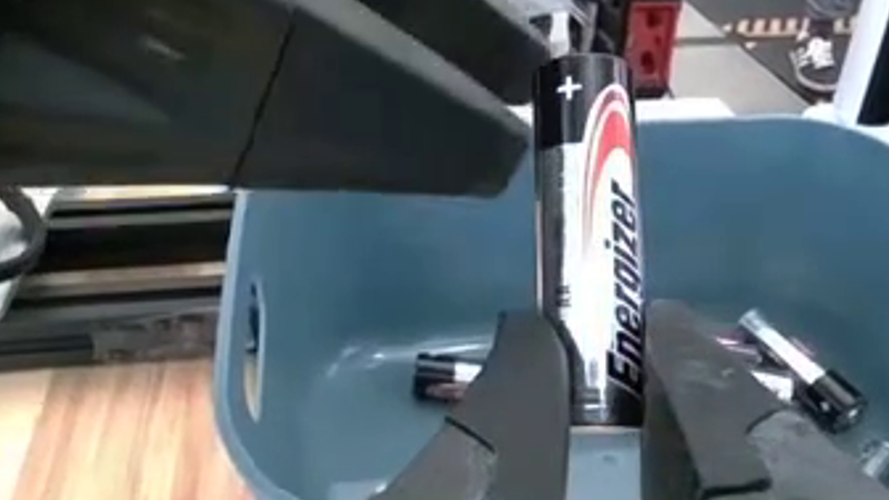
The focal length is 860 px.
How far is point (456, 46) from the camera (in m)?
0.145
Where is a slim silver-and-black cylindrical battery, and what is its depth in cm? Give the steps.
Location: (591, 294)
Edge pixels: (539, 242), (642, 239)
Apparent size = sqrt((642 - 539)**2 + (242 - 239)**2) = 103 px
True size ~ 1.3 cm
Depth = focal length * true size / apparent size = 860 * 1.3 / 103 = 10.9 cm
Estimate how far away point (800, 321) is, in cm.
29.8
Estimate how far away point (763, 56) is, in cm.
275.6
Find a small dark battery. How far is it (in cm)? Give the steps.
Location: (826, 392)
Edge pixels: (745, 315), (853, 423)
Apparent size = sqrt((853 - 745)**2 + (423 - 315)**2) = 153 px
True size ~ 4.9 cm
Depth = focal length * true size / apparent size = 860 * 4.9 / 153 = 27.5 cm
